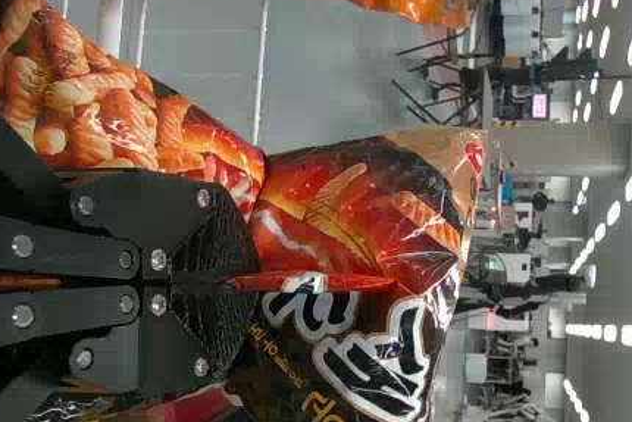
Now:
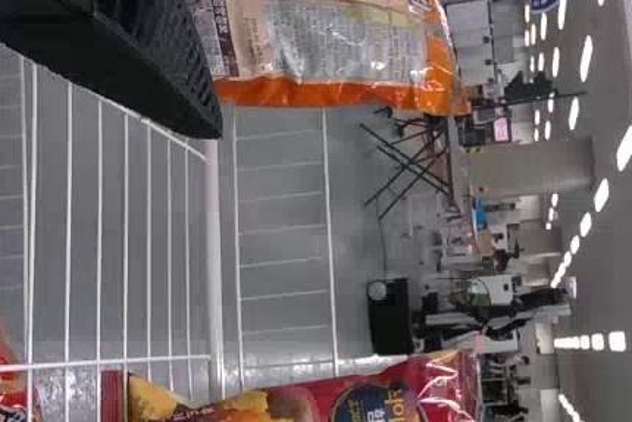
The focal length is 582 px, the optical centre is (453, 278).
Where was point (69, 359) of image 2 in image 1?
out of view
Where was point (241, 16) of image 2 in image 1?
out of view
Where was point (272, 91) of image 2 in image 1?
out of view
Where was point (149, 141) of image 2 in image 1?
out of view
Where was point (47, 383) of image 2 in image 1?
out of view
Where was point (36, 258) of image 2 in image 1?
out of view
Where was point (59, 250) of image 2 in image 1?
out of view
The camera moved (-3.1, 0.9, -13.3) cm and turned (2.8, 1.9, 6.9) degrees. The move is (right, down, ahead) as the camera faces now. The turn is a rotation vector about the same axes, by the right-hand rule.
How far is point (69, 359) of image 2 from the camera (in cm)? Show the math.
In image 1: out of view, so can't triangulate
Estimated depth ≈ 31.4 cm
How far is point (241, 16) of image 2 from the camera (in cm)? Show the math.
In image 1: out of view, so can't triangulate
Estimated depth ≈ 38.6 cm
